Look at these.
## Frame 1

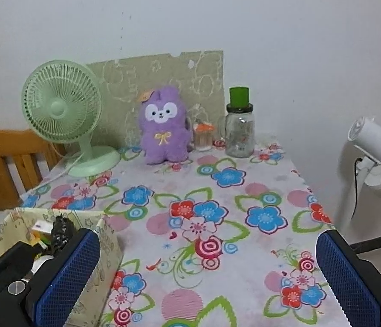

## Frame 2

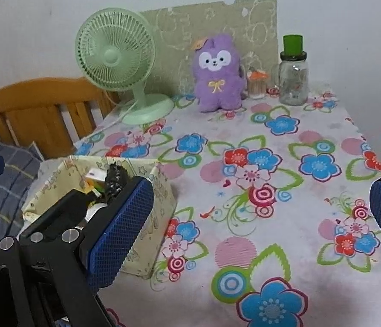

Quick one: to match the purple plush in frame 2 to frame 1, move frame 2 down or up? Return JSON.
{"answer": "down"}
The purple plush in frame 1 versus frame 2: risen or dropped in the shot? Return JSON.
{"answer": "dropped"}
